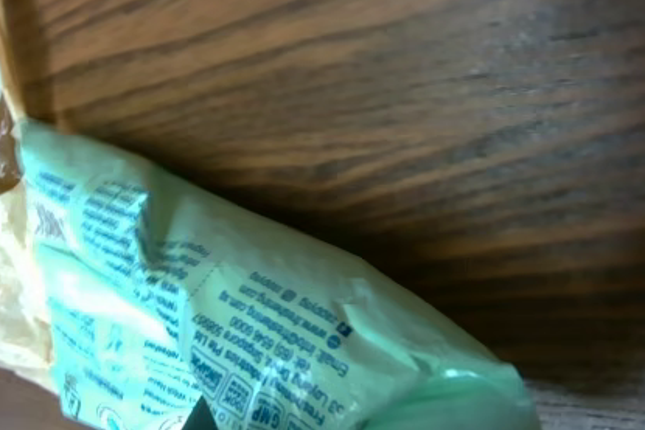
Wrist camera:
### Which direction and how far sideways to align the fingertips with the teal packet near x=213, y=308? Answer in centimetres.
About 1.1 centimetres left, I think.

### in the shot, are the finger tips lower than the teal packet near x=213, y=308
Yes.

